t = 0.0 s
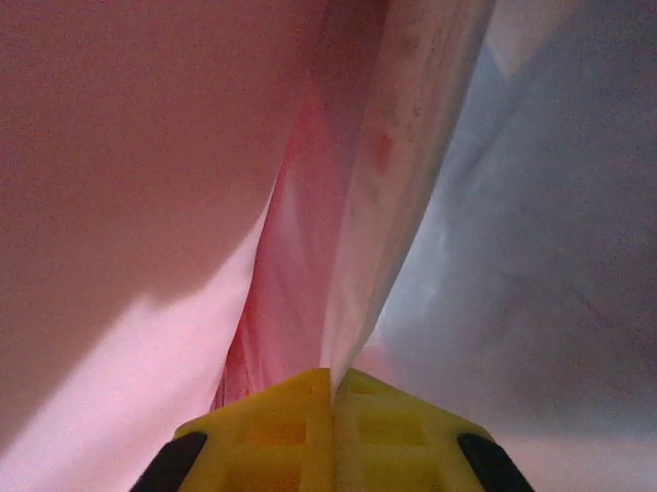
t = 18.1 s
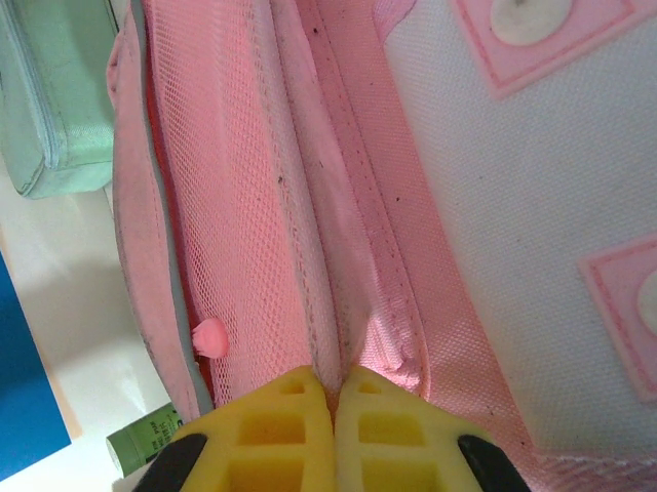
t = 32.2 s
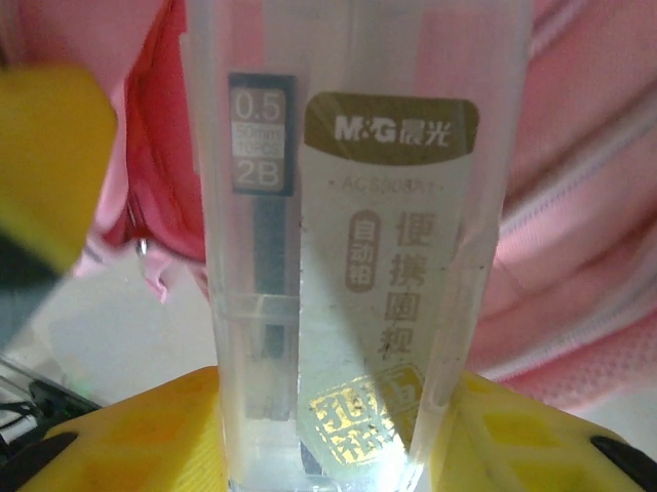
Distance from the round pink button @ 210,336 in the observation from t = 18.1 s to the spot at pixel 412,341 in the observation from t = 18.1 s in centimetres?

6.5 cm

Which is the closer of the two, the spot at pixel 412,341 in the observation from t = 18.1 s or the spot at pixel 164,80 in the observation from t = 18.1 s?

The spot at pixel 412,341 in the observation from t = 18.1 s

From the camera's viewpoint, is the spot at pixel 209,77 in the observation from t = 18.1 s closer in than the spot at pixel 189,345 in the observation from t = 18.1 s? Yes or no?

Yes

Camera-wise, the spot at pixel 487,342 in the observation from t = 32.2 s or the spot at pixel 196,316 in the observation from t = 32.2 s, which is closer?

The spot at pixel 487,342 in the observation from t = 32.2 s

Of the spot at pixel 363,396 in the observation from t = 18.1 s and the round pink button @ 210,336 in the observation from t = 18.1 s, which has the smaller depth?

The spot at pixel 363,396 in the observation from t = 18.1 s

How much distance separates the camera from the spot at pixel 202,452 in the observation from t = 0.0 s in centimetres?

5.9 cm

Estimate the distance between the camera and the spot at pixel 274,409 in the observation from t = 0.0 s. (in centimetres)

7.2 cm

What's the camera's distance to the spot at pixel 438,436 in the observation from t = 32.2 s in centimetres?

8.3 cm

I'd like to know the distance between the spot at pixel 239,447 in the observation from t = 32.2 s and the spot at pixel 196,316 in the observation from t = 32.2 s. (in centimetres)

25.7 cm

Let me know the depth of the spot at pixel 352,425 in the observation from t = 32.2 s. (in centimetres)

8.0 cm

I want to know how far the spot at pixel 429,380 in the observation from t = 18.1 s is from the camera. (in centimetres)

11.7 cm

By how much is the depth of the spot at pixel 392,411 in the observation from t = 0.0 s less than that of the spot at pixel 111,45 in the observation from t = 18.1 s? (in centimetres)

31.1 cm

